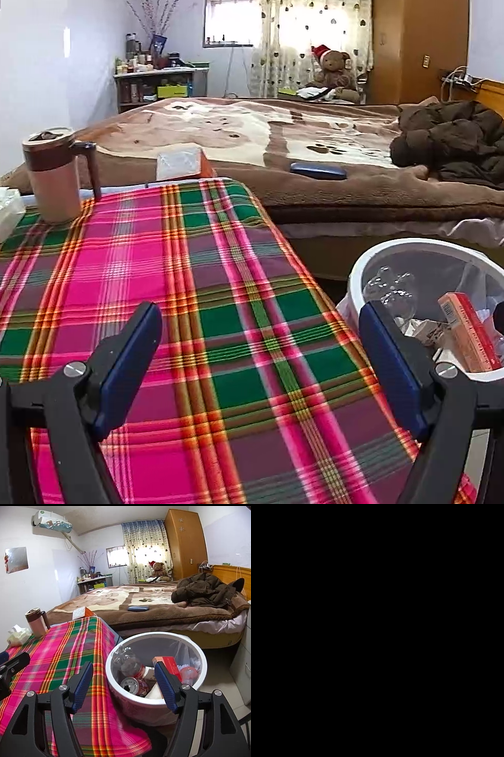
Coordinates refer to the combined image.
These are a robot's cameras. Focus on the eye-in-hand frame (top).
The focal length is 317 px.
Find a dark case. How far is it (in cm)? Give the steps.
Location: (317, 170)
Edge pixels: (289, 168), (346, 173)
Size in pixels = √((346 - 289)² + (173 - 168)²) = 57 px
Physical size ≈ 15.0 cm
Distance from the camera = focal length · physical size / size in pixels = 317 · 15.0 / 57 = 83.4 cm
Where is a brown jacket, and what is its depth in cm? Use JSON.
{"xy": [469, 145], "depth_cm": 77.9}
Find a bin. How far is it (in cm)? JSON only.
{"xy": [392, 247], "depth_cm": 38.3}
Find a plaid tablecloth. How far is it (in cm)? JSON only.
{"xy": [160, 279], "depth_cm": 31.7}
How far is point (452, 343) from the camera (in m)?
0.283
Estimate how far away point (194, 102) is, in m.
1.743
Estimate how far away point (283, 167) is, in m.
0.818
